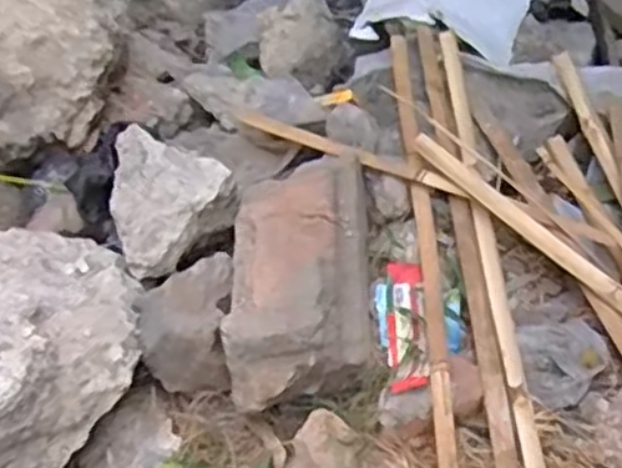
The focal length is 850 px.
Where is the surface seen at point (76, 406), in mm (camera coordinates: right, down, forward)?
(-242, 180, 900)

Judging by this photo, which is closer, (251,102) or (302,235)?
(302,235)

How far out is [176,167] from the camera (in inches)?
43.99

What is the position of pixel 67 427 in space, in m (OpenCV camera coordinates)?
(-0.249, 0.201, 0.893)

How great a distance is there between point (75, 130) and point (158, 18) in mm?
367

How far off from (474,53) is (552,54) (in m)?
0.12

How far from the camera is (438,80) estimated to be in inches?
49.04

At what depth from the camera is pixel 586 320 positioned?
3.298 ft

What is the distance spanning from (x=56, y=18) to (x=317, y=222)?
0.44m

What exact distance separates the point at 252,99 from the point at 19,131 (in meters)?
0.32

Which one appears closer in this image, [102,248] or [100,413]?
[100,413]

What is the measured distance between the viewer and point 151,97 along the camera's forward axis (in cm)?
130.1

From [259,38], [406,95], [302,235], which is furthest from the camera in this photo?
[259,38]

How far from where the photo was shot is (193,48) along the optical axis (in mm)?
1489

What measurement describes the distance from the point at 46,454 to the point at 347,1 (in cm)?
98.4

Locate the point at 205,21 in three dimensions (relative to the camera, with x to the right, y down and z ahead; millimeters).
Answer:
(-169, -343, 1478)

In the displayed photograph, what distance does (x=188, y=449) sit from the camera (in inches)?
38.39

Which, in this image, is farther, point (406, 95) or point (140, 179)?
point (406, 95)

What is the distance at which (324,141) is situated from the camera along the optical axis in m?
1.20

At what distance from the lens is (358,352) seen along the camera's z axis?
96.6 cm

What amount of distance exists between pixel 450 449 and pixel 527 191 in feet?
1.27

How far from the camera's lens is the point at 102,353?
949 millimetres

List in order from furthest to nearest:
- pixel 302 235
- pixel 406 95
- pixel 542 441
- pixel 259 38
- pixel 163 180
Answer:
pixel 259 38 → pixel 406 95 → pixel 163 180 → pixel 302 235 → pixel 542 441
